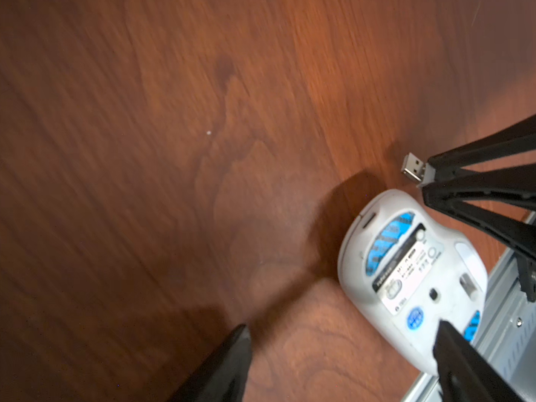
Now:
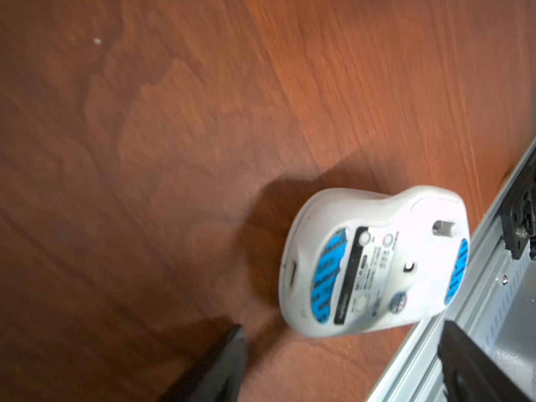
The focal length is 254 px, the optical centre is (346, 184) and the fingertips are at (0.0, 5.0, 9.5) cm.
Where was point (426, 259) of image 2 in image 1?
[449, 298]
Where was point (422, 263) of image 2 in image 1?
[445, 299]
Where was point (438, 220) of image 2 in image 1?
[465, 273]
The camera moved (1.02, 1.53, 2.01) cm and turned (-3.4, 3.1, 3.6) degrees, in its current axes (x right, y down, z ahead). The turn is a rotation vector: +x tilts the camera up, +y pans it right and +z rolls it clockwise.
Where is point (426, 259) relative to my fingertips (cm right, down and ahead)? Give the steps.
Same point in image 1: (449, 298)
Lens distortion: small, but non-square pixels can throw off triangulation
Depth by eye ≈ 11.1 cm
Right of the camera ≈ 3.5 cm
Down from the camera ≈ 3.0 cm
From the fingertips = (right, down, depth) − fingertips = (3.5, 3.0, 11.1) − (0.0, 5.0, 9.5) = (3.5, -2.0, 1.6) cm
Between the fingers? no
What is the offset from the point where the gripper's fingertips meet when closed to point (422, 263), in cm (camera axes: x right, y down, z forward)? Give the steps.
Same point in image 1: (445, 299)
Lens distortion: small, but non-square pixels can throw off triangulation
Depth by eye ≈ 11.0 cm
Right of the camera ≈ 3.3 cm
Down from the camera ≈ 3.2 cm
From the fingertips = (right, down, depth) − fingertips = (3.3, 3.2, 11.0) − (0.0, 5.0, 9.5) = (3.3, -1.8, 1.5) cm
Between the fingers? no
